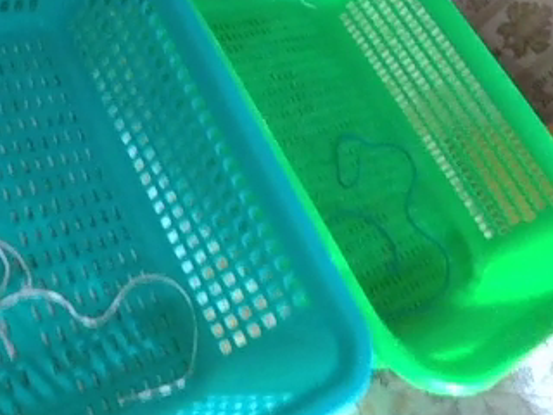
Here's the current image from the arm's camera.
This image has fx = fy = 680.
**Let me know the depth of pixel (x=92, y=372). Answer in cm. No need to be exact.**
38 cm.

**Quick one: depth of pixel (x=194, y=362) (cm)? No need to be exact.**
40 cm.

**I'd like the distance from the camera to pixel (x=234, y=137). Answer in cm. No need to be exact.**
38 cm.

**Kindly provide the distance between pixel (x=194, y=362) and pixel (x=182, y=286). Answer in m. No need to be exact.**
0.05 m.

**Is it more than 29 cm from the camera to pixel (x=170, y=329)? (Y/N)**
Y.

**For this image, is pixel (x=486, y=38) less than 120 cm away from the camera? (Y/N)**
Y.

